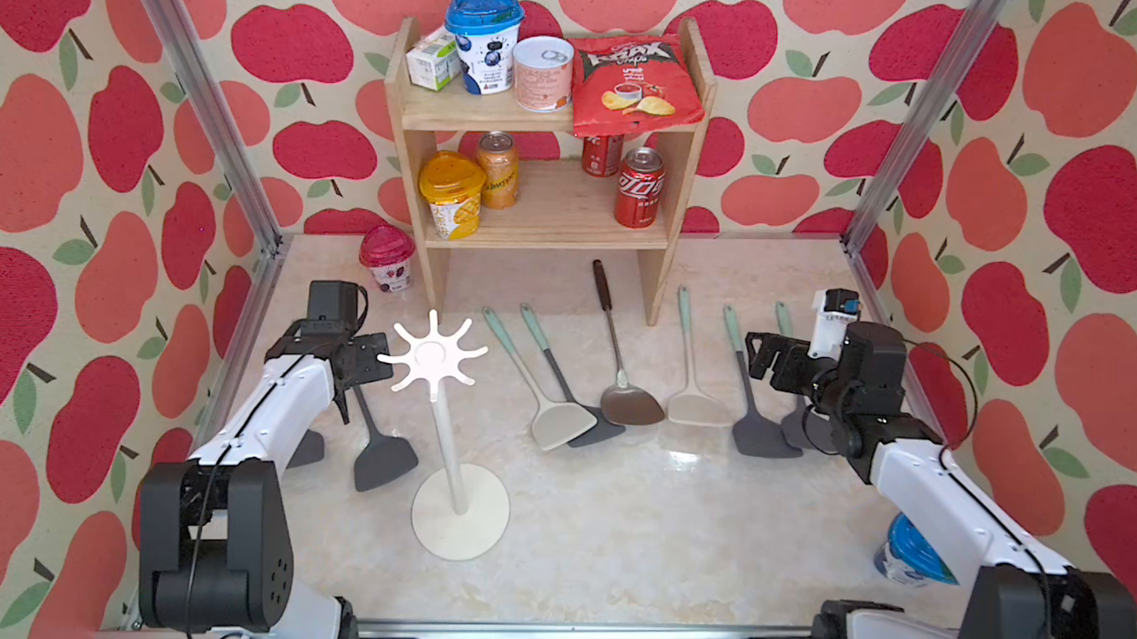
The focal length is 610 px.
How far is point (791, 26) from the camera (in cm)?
95.4
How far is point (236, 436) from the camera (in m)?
0.51
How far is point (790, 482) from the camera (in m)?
0.91
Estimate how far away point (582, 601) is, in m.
0.81
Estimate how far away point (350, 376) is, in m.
0.70
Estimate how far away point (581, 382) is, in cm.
103.2
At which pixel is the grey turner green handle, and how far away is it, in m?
(758, 439), 0.925 m
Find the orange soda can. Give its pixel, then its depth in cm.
(497, 150), 90.3 cm
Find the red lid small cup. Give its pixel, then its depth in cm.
(387, 249), 108.6 cm
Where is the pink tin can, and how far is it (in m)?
(541, 64), 0.745 m
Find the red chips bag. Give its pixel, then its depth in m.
(620, 86), 0.760 m
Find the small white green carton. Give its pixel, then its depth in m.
(434, 63), 0.784 m
